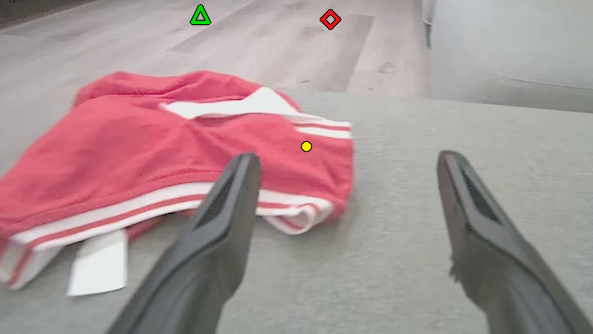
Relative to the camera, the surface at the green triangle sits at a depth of 2249 mm.
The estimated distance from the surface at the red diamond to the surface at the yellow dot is 2104 mm.
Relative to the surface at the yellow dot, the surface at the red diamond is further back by 1961 mm.
